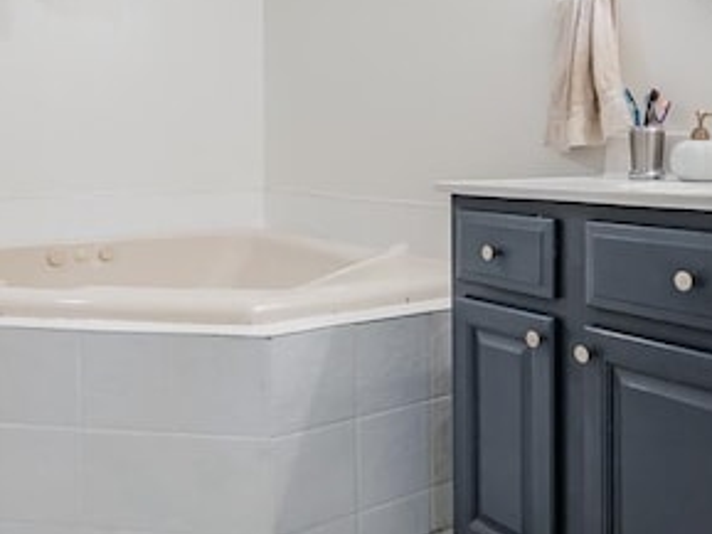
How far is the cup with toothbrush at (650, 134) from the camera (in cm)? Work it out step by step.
Edges: (650, 88), (654, 180)
Real size across the view ≈ 19.2 cm
Size in pixels = √((654 − 650)² + (180 − 88)²) = 92 px
Focal length ≈ 790 px
Distance from the camera = focal length × real size / size in pixels = 790 × 19.2 / 92 = 164.9 cm
